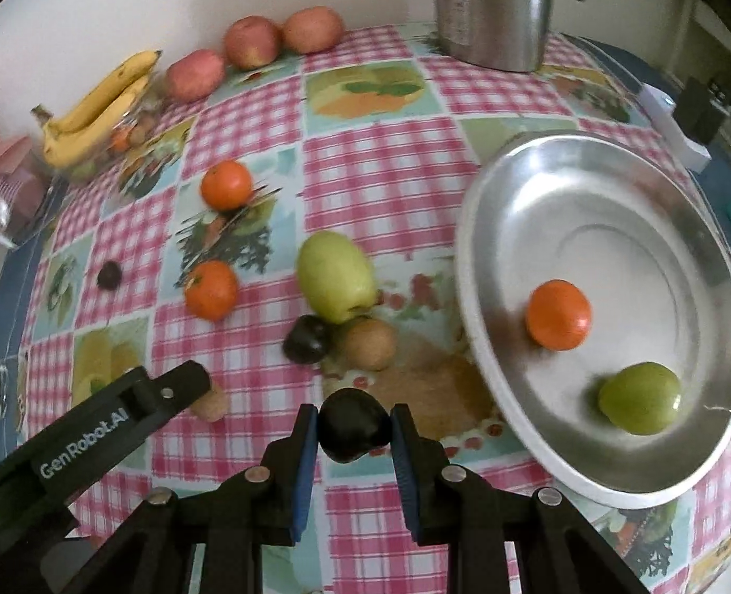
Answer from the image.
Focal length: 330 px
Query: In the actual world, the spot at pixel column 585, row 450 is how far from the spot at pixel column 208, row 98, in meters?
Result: 0.493
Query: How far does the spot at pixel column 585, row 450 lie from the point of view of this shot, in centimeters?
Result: 12.6
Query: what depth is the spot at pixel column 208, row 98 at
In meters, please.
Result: 0.318
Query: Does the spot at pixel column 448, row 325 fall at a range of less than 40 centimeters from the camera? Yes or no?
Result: yes
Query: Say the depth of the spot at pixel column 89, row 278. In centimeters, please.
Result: 23.9
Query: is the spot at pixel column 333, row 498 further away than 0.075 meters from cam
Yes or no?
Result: yes
